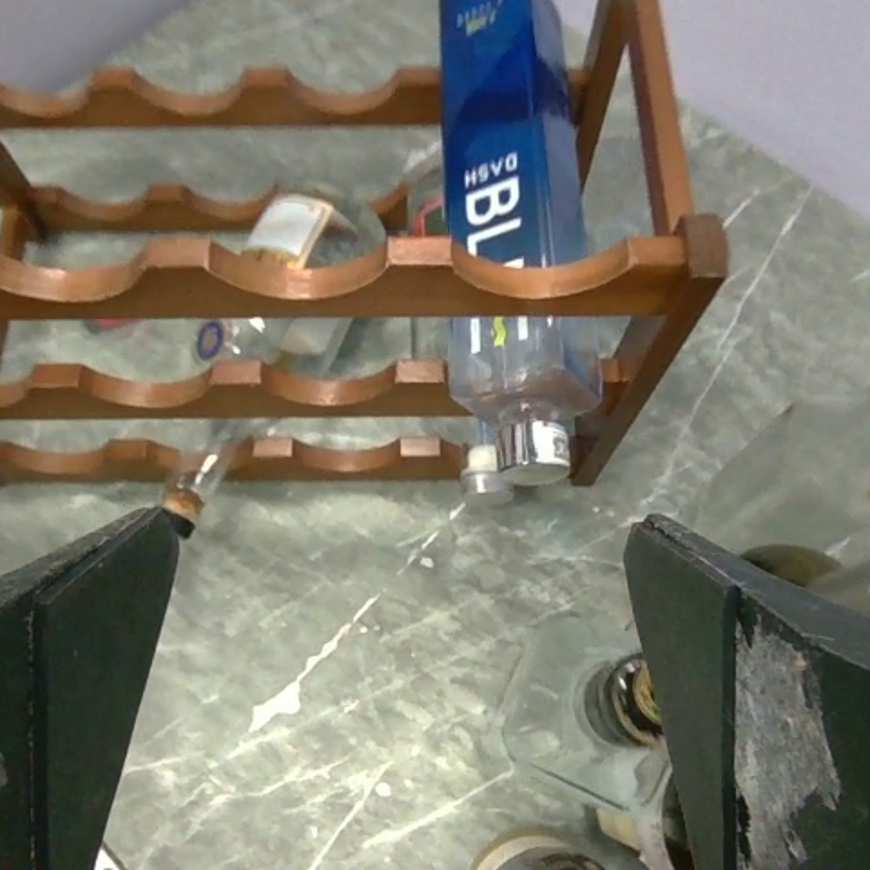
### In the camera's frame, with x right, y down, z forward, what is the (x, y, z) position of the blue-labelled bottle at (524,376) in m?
[0.044, -0.025, 0.363]

